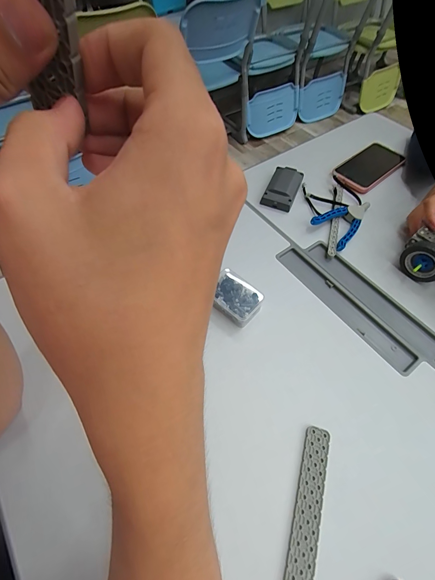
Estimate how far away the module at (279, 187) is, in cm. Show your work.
Edges: (291, 168), (273, 208)
Real span across the line of sight: about 8.6 cm
Span in the image = sqrt((291 - 273)^2 + (208 - 168)^2) = 44 px
Focal length: about 280 px
Depth = focal length * real span / span in the image = 280 * 8.6 / 44 = 54.7 cm
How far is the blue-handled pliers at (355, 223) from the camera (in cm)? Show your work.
Edges: (310, 223), (369, 203)
Real span across the line of sight: about 10.9 cm
Span in the image = sqrt((369 - 310)^2 + (223 - 203)^2) = 62 px
Depth = focal length * real span / span in the image = 280 * 10.9 / 62 = 49.2 cm
